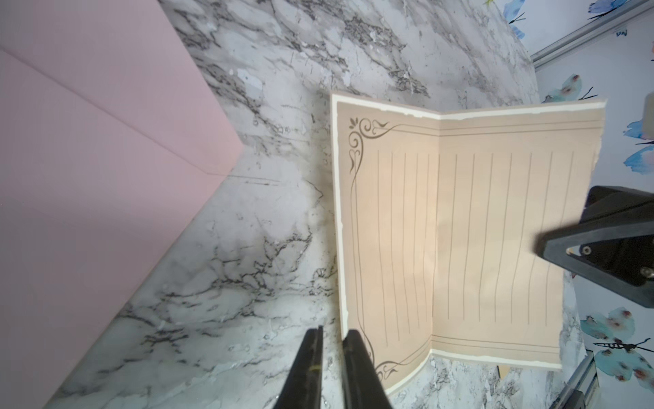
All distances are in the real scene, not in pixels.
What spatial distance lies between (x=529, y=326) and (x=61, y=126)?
11.07 inches

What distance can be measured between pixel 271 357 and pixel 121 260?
80 millimetres

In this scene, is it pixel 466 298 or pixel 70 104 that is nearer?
pixel 70 104

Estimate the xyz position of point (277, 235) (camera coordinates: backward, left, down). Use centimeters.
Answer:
(-13.1, 3.0, 1.5)

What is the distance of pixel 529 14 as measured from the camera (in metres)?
0.543

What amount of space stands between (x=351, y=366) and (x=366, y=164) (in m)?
0.101

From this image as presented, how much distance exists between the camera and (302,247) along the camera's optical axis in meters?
0.140

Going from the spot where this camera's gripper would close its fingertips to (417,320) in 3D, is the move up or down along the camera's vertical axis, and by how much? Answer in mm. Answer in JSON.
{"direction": "down", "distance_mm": 26}

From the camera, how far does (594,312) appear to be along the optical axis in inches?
21.66

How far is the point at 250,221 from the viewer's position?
12.4 centimetres

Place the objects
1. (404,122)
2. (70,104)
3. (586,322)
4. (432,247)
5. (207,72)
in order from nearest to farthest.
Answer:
(70,104), (207,72), (404,122), (432,247), (586,322)

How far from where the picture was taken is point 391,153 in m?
0.150

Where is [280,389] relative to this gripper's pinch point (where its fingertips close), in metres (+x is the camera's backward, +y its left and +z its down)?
(-0.025, 0.026, 0.039)

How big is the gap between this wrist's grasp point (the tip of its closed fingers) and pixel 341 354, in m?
0.062

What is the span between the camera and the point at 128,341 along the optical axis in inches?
3.55

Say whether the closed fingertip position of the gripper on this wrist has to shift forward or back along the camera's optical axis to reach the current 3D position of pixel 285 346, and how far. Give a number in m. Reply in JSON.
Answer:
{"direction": "forward", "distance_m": 0.030}

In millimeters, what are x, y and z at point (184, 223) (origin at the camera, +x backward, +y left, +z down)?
(-106, 67, 7)

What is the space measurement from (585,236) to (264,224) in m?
0.196

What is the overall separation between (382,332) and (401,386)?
0.138ft

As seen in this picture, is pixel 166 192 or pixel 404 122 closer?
pixel 166 192

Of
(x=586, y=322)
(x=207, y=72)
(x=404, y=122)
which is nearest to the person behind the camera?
(x=207, y=72)

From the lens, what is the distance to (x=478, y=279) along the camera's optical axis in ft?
0.554

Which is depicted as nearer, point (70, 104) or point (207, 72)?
point (70, 104)

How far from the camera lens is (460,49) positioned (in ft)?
1.098

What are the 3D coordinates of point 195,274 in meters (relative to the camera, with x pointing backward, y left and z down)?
(-0.106, 0.062, 0.029)

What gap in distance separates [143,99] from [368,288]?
0.149 m

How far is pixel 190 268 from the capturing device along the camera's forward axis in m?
0.105
